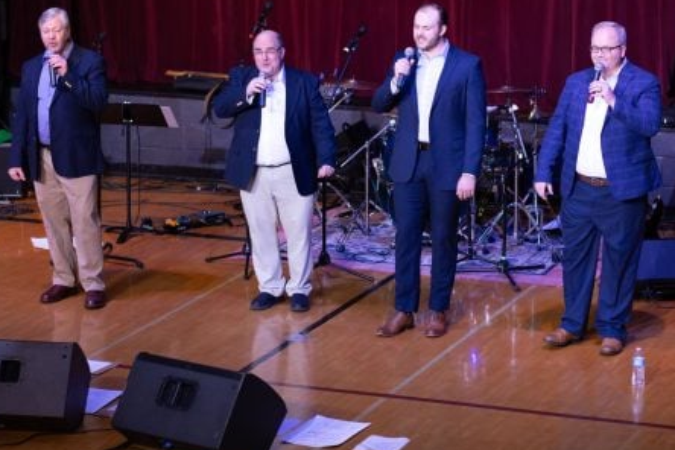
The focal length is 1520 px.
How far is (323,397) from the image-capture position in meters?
7.31

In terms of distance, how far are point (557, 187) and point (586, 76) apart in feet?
7.76

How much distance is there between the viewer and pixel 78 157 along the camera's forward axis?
862cm

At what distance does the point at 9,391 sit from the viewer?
6754mm

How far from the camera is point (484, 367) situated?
25.6ft

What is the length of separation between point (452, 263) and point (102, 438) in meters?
2.32

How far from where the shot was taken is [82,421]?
22.8 ft

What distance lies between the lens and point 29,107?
8.69 meters

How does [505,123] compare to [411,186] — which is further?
[505,123]

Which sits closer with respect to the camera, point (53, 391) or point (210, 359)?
point (53, 391)

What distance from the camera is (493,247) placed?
1035cm

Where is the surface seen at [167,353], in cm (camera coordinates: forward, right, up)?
(805, -90, -68)

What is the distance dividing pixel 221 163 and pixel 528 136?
2.78m

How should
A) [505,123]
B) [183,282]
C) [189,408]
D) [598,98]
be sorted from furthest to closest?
[505,123], [183,282], [598,98], [189,408]

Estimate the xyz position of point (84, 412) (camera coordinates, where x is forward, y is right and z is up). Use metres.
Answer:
(6.98, -1.16, -0.86)

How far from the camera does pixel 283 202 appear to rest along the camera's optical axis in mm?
8586

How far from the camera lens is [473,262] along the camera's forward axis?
9.93 metres

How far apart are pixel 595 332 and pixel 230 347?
6.57ft

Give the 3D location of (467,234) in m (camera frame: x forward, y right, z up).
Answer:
(10.20, 0.87, -0.07)

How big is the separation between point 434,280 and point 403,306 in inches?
8.9

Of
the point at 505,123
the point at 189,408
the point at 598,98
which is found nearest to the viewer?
the point at 189,408

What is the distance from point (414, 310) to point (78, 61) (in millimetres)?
2362

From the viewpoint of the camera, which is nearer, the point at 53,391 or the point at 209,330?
the point at 53,391
